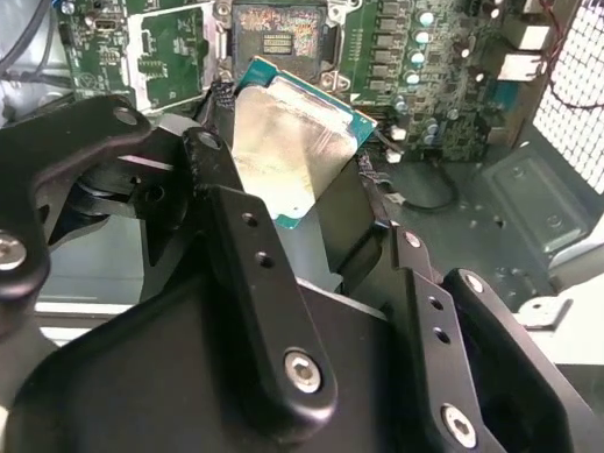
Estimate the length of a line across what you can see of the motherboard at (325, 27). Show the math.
Actual size ≈ 30.0 cm
Opposite edges: (59, 27), (549, 27)
Size in the image = 549 - 59 = 490 px
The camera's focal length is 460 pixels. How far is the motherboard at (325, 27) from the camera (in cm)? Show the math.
Depth = focal length * actual size / size in the image = 460 * 30.0 / 490 = 28.2 cm
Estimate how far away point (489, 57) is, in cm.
29.7
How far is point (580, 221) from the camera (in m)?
0.232
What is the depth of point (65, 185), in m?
0.086
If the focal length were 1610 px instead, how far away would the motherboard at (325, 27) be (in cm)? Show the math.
Depth = focal length * actual size / size in the image = 1610 * 30.0 / 490 = 98.6 cm
